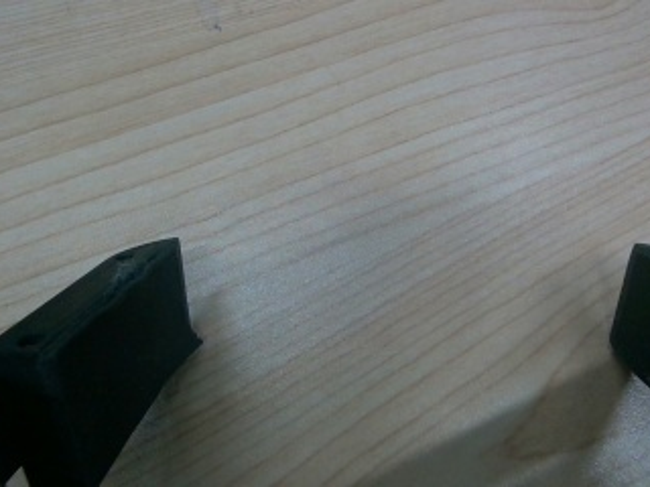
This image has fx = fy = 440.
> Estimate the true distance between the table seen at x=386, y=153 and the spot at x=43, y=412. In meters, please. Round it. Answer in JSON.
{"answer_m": 0.09}
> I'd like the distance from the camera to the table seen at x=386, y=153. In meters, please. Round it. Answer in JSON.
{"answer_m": 0.12}
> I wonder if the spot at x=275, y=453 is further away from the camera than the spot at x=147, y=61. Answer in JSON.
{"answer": false}
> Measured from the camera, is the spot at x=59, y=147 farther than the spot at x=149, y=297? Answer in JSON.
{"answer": true}
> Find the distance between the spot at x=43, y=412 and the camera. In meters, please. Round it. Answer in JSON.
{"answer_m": 0.06}
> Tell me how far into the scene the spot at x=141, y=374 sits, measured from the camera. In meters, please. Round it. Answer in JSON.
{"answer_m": 0.07}
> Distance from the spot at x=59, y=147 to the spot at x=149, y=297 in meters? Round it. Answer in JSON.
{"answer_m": 0.07}
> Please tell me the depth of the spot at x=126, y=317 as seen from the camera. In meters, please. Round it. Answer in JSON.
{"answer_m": 0.07}
